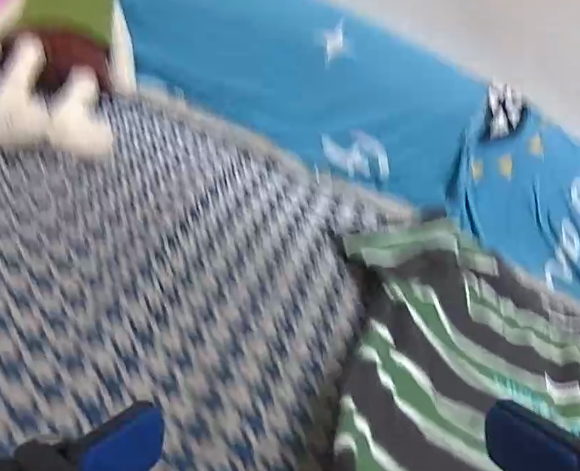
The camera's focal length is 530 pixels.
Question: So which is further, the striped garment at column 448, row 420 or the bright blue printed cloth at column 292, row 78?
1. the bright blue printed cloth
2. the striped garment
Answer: 1.

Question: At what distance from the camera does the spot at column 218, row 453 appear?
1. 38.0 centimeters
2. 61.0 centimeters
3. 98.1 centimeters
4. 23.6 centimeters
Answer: 4.

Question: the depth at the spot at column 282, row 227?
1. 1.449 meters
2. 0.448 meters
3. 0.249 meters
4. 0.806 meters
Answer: 2.

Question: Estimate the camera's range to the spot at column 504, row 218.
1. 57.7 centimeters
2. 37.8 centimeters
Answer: 1.

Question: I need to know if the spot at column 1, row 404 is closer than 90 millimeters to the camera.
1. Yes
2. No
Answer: 2.

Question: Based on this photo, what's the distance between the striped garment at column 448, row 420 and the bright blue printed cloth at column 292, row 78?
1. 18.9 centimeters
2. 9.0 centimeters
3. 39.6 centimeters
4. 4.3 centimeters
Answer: 3.

